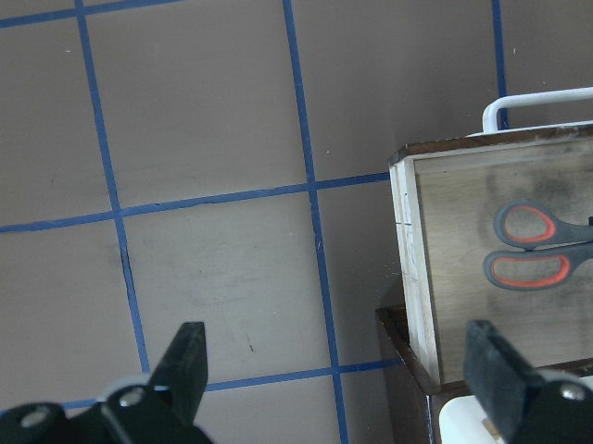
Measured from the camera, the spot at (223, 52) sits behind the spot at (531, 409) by 416 mm.
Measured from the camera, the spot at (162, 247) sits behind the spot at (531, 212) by 117 mm.
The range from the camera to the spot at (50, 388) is 550 mm.
